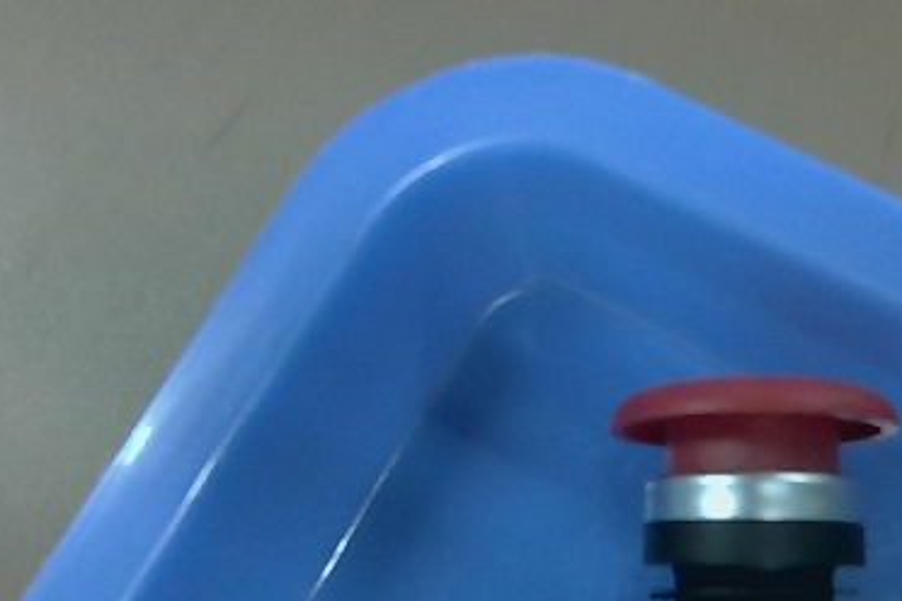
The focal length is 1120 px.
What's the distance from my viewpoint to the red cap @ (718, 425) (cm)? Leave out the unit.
14.2
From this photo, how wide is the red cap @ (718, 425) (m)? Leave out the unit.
0.011
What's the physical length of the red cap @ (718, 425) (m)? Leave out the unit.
0.036
